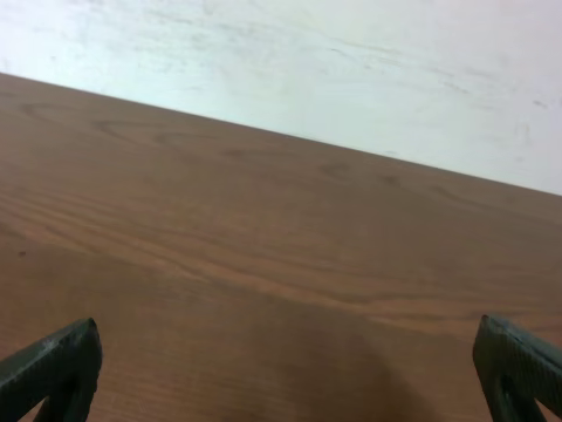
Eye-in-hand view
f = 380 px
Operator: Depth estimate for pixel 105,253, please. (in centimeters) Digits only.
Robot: 33.9
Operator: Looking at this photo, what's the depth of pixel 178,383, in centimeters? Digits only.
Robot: 25.3
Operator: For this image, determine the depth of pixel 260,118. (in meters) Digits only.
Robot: 0.614
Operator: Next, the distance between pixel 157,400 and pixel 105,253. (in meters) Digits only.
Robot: 0.149
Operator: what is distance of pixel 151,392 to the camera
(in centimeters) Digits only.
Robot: 24.6
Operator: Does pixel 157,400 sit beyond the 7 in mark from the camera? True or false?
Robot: True.
